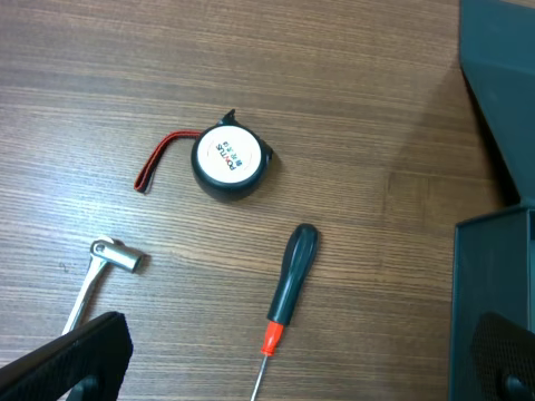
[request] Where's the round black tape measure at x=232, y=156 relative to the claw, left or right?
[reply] left
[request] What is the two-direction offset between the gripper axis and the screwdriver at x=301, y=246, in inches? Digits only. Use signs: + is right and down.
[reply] [-0.1, 3.0]
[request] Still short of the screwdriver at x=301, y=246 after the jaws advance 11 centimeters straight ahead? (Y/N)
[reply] Y
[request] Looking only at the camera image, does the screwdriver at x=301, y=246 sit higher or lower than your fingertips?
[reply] higher
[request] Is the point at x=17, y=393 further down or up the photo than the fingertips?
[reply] down
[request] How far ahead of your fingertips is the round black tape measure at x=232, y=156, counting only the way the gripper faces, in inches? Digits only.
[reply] 6.8
